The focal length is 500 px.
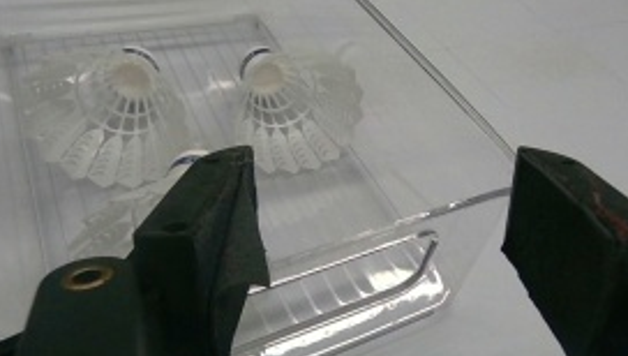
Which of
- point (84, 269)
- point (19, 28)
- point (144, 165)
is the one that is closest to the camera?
point (84, 269)

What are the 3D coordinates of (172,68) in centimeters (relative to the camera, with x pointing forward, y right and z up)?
(31.3, -8.3, 6.5)

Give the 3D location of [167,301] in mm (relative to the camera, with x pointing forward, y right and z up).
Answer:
(79, -23, -19)

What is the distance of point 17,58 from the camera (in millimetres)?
303

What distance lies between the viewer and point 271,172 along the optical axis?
0.257 metres

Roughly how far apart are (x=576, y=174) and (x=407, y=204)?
0.162m

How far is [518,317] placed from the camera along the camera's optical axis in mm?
211

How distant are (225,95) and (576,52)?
284mm

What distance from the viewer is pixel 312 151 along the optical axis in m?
0.268

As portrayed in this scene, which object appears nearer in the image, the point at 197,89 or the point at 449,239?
the point at 449,239

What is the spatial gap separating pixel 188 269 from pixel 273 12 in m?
0.327

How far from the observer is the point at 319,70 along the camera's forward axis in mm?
256

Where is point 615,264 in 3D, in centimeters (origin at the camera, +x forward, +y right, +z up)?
(7.3, 4.7, -1.3)

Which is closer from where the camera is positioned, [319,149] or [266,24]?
[319,149]

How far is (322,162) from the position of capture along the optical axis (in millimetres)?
266

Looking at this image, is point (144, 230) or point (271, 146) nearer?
point (144, 230)

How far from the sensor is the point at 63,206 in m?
0.231

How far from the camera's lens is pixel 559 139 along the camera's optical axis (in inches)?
12.17

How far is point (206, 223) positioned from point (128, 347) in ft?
0.083

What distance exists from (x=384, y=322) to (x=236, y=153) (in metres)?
0.122

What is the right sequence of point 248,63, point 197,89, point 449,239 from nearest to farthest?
point 449,239 < point 248,63 < point 197,89

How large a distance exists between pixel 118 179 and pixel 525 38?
32.5cm

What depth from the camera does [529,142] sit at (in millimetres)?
304
